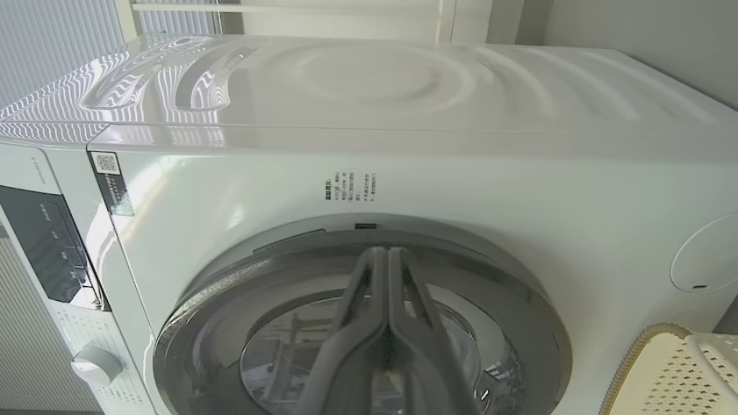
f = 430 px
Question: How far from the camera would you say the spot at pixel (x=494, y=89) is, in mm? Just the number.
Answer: 483

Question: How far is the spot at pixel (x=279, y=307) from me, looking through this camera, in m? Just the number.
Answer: 0.430

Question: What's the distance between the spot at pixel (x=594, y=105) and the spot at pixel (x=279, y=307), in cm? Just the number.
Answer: 39.4

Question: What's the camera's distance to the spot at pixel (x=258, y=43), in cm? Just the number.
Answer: 60.0

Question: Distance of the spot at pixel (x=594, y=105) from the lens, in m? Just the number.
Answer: 0.452

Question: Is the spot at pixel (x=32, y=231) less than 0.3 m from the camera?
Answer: no

